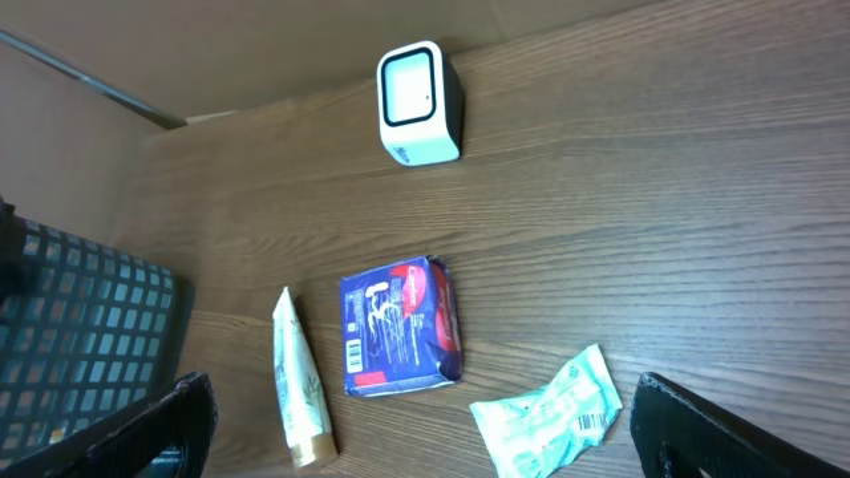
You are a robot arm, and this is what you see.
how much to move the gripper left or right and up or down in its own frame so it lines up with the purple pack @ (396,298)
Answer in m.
0.027 to the left and 0.170 down
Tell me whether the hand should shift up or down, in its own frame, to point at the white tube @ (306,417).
down
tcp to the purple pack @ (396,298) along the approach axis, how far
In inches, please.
12.0
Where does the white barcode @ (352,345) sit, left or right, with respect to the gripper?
left
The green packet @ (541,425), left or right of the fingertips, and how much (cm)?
10.3 to the right
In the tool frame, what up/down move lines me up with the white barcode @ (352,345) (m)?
0.226 down
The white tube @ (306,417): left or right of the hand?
left
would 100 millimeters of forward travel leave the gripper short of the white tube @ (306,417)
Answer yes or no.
Yes.
